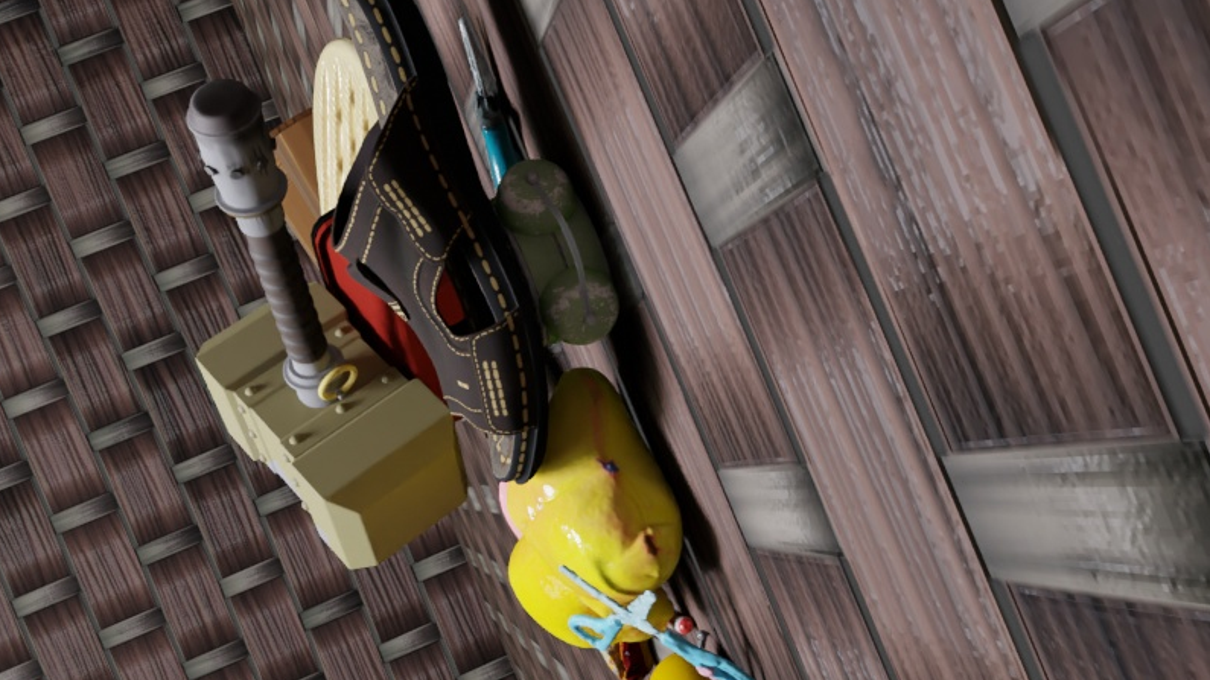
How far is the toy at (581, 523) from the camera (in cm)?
79.8
